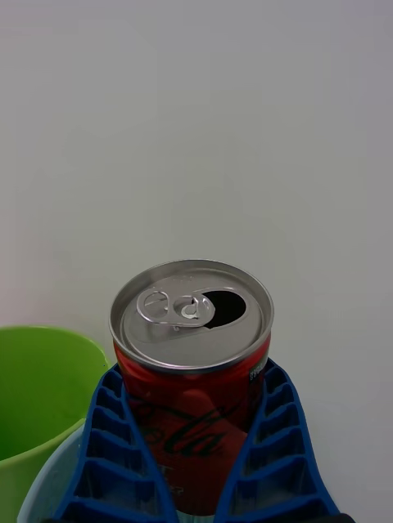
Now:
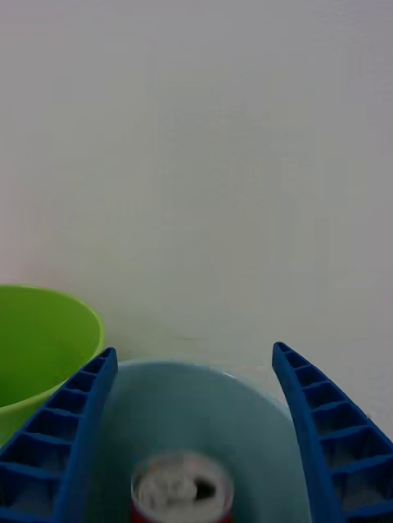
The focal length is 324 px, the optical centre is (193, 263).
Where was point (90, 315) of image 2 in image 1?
[97, 352]
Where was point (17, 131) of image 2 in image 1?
[22, 174]
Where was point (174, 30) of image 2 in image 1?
[165, 76]
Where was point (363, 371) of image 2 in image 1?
[370, 393]
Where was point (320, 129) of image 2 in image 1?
[309, 161]
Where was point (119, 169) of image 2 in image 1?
[119, 207]
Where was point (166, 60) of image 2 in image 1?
[159, 103]
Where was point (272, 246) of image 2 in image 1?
[271, 274]
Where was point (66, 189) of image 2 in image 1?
[70, 227]
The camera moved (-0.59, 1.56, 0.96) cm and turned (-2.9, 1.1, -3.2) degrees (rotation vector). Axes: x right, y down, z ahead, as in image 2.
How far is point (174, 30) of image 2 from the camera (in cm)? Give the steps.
Same point in image 1: (165, 76)
Lens distortion: too large to triangulate
Depth by eye ~ 30.5 cm
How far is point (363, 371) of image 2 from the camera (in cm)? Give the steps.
Same point in image 1: (370, 393)
Lens distortion: small
Corrected for the turn = (370, 393) rotated by (2.9, -1.1, 3.2) degrees = (352, 382)
Shift in x = 352 - 363 = -11 px
Pixels from centre = 352 - 193 = 159 px
Depth = (focal length * move right - pixels from centre * move ahead) / shift = (324 * (-0.59) - 159 * 0.96) / (-11) = (-191.16 - 152.64) / (-11) = -343.8 / (-11) = 31.3 cm
